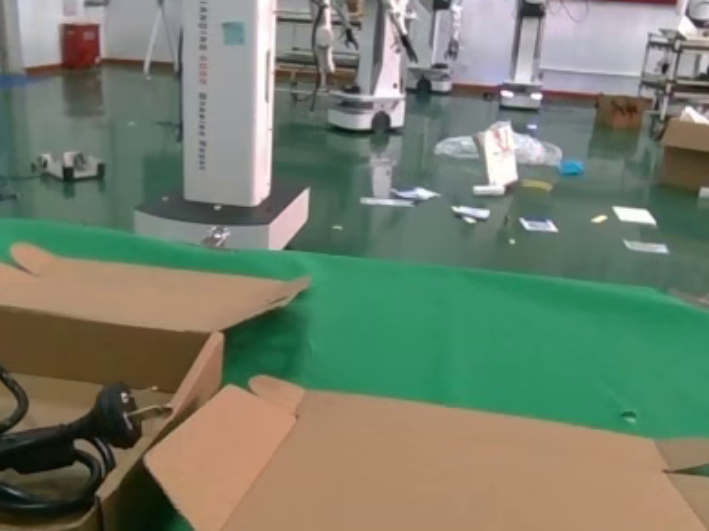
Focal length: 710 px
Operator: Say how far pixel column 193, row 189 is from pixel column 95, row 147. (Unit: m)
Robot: 2.479 meters
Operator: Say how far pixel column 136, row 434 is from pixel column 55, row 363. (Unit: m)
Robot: 0.157 meters
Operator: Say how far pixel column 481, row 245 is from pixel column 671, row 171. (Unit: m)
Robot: 2.140 meters
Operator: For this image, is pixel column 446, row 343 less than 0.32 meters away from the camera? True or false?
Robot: False
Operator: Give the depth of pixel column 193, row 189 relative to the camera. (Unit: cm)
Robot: 264.9 centimeters
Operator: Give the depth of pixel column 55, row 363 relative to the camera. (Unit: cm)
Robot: 50.9 centimeters
